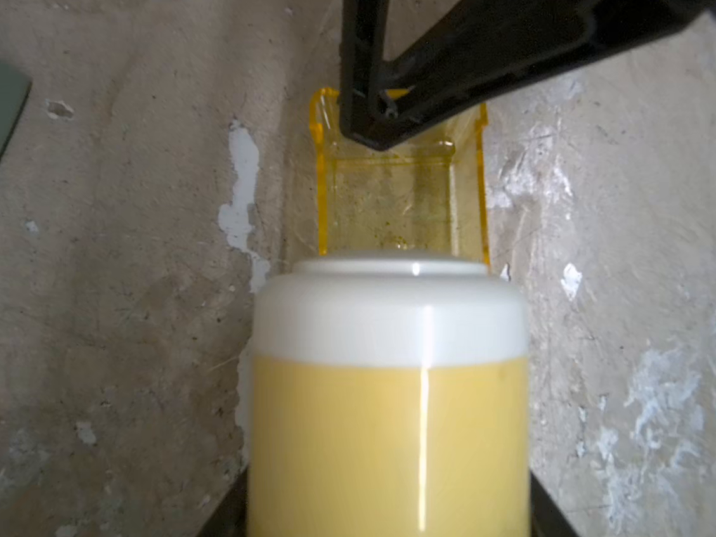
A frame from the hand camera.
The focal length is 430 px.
Q1. To reach the pencil sharpener at [390, 419], how far do I go left or right, up or down, forward or back, in centimeters? Roughly is fine.
A1. left by 0, up by 4, back by 2

